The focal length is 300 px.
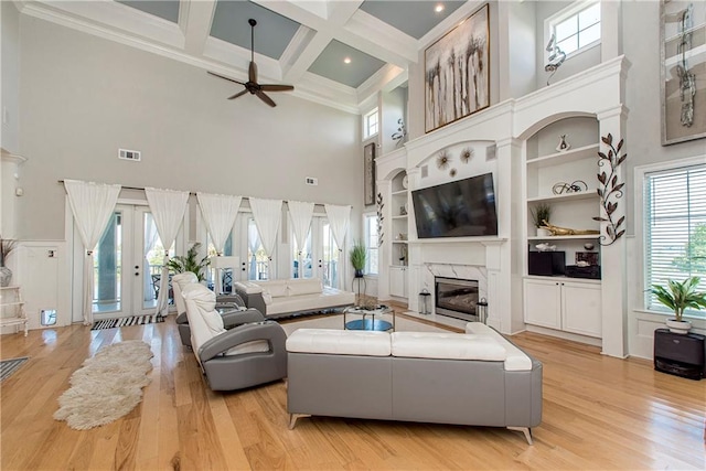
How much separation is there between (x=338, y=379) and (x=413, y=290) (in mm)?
4731

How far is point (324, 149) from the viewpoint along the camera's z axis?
347 inches

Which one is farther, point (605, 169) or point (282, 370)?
point (605, 169)

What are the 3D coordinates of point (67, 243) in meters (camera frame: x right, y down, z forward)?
(-5.36, 0.15, 5.66)

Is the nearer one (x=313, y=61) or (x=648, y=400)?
(x=648, y=400)

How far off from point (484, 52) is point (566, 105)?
1.82 m

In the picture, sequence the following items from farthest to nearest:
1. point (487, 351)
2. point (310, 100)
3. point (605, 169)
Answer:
point (310, 100) → point (605, 169) → point (487, 351)

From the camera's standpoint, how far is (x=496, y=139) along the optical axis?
5.20m

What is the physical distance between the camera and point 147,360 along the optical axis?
12.7 feet

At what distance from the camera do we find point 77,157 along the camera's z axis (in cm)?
578

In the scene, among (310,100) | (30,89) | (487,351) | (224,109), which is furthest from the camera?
(310,100)

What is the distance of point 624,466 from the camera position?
78.8 inches

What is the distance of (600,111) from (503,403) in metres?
4.24

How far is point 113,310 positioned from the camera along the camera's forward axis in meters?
6.10

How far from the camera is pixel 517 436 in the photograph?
232cm

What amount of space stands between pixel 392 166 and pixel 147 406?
6654 mm

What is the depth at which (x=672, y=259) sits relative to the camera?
12.4 feet

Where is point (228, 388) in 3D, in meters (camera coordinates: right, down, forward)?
(-1.20, 1.48, 2.92)

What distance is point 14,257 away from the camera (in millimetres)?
5258

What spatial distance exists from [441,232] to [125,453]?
5462 millimetres

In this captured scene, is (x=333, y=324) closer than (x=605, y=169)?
No

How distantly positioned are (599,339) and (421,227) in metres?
3.42

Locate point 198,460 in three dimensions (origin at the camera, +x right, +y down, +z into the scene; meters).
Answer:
(-1.06, 1.55, 2.07)
